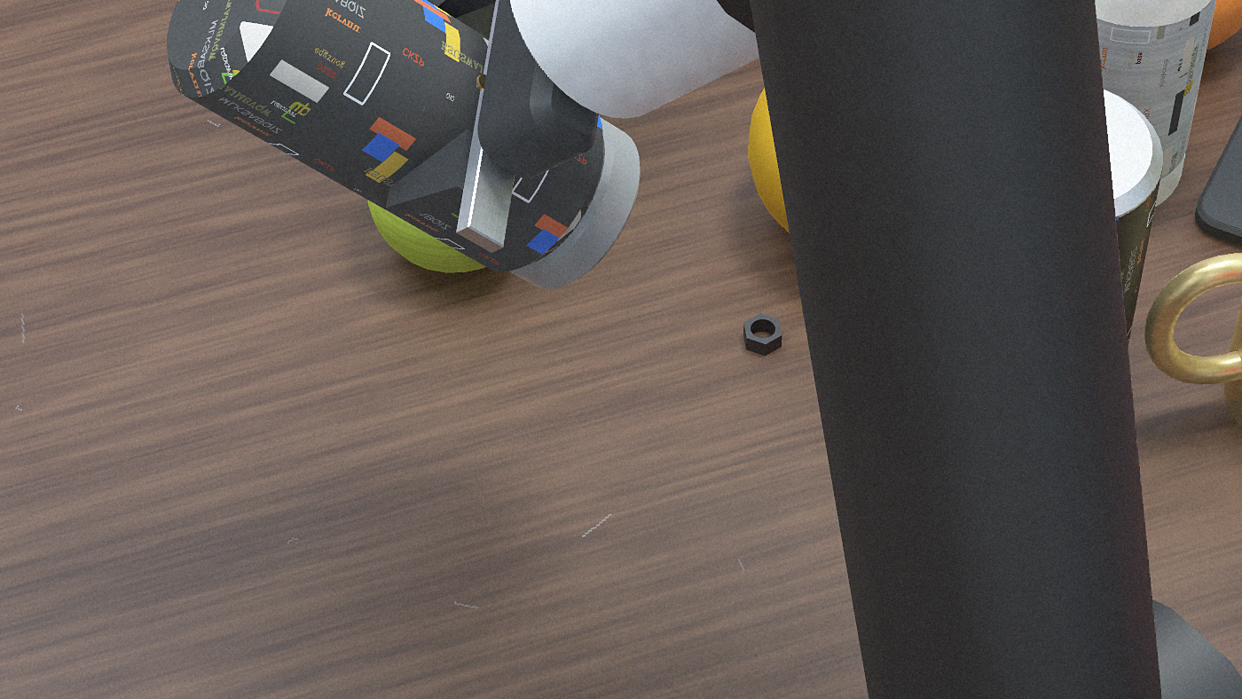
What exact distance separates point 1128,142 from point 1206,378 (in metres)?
0.11

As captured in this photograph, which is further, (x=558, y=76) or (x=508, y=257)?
(x=508, y=257)

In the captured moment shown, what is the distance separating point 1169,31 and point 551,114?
31.3cm

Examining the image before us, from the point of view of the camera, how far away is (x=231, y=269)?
1.17 metres

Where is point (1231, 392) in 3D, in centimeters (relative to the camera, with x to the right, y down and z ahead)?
(21.5, 1.5, 112.8)

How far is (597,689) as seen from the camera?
1.05 meters

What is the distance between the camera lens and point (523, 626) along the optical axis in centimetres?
107.1

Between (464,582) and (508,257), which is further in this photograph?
(464,582)

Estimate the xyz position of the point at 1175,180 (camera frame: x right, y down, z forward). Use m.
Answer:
(0.207, -0.063, 1.197)

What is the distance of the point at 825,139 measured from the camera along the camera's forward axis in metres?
0.71

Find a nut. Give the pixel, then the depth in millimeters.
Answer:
(762,325), 1154 millimeters

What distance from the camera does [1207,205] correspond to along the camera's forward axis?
46.70 inches

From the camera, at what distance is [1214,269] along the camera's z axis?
1.07 metres

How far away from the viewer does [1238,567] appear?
108.8 centimetres

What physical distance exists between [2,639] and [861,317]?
0.44m

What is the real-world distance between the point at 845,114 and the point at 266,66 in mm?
268

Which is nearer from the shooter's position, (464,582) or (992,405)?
(992,405)

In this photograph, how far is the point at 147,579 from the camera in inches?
42.62
